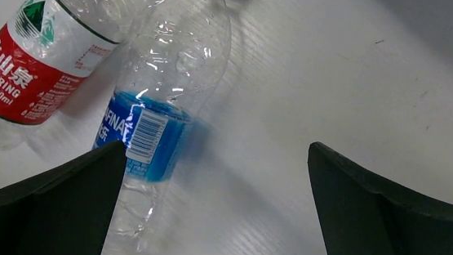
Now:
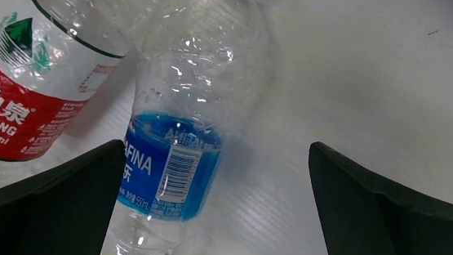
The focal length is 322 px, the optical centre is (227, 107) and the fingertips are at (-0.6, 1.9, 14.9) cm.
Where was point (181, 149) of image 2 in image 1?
[149, 114]
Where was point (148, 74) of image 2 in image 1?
[133, 60]
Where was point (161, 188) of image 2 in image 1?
[130, 147]
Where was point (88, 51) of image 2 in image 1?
[86, 32]
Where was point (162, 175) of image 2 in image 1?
[132, 136]
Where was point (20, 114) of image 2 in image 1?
[25, 79]
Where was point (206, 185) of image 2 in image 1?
[171, 153]
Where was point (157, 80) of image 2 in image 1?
[140, 64]
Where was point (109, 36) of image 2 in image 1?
[104, 21]
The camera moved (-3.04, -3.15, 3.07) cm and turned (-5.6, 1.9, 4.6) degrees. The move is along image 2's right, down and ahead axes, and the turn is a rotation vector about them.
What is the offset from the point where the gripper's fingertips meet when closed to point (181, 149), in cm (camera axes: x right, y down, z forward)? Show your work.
Match in image 1: (149, 114)
Lens distortion: small
Corrected for the turn = (149, 114) rotated by (5.6, -1.9, -4.6) degrees = (137, 89)
Shift in y = 89 − 149 = -60 px
Pixels from centre = 89 − 107 = -18 px
Depth = (focal length × move down − pixels from centre × move ahead) ÷ shift = (322 × (-3.15) − (-18) × 3.07) ÷ (-60) = (-1014.3 − (-55.26)) ÷ (-60) = -959.04 ÷ (-60) = 16.0 cm
Right of the camera = (x − centre x) × depth ÷ focal length = (181 − 227) × 16.0 ÷ 322 = -2.3 cm
Down from the camera = (y − centre y) × depth ÷ focal length = (149 − 107) × 16.0 ÷ 322 = 2.1 cm
Offset = (right, down, depth) − fingertips = (-2.3, 2.1, 16.0) − (-0.6, 1.9, 14.9) = (-1.7, 0.2, 1.1) cm
Would the fingertips close on that exact spot? yes
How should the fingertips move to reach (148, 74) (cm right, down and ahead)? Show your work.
Match in image 1: (133, 60)
Lens distortion: small
Corrected for the turn = (133, 60) rotated by (5.6, -1.9, -4.6) degrees = (115, 35)
Shift in y = 35 − 74 = -39 px
Pixels from centre = 35 − 107 = -72 px
Depth = (focal length × move down − pixels from centre × move ahead) ÷ shift = (322 × (-3.15) − (-72) × 3.07) ÷ (-39) = (-1014.3 − (-221.04)) ÷ (-39) = -793.26 ÷ (-39) = 20.3 cm
Right of the camera = (x − centre x) × depth ÷ focal length = (148 − 227) × 20.3 ÷ 322 = -5.0 cm
Down from the camera = (y − centre y) × depth ÷ focal length = (74 − 107) × 20.3 ÷ 322 = -2.1 cm
Offset = (right, down, depth) − fingertips = (-5.0, -2.1, 20.3) − (-0.6, 1.9, 14.9) = (-4.4, -4.0, 5.4) cm
Would the fingertips close on that exact spot? no
